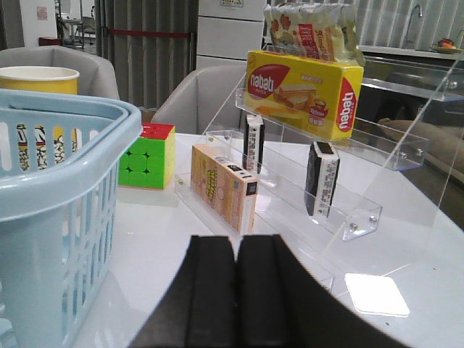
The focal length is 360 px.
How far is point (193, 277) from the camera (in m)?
0.091
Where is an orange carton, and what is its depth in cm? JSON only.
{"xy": [221, 185], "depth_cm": 50.4}
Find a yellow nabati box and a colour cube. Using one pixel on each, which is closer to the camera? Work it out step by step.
Yellow nabati box: pixel (300, 90), depth ≈ 46.8 cm
Colour cube: pixel (148, 154), depth ≈ 58.0 cm
Comparison: 46.8 < 58.0
Closer: yellow nabati box
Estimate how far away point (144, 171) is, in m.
0.593
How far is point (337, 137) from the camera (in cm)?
45.2
